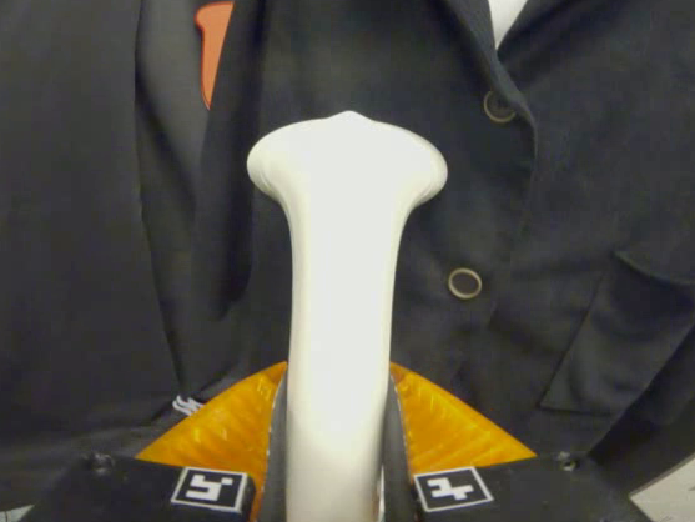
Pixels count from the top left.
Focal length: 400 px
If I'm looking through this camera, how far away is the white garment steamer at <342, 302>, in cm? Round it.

13 centimeters

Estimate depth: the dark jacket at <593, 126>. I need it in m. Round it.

0.19 meters

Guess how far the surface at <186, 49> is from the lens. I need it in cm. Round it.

65 centimeters

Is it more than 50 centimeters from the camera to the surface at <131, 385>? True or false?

true

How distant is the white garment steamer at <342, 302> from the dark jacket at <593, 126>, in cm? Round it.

19 centimeters

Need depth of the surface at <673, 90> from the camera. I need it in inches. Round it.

6 inches

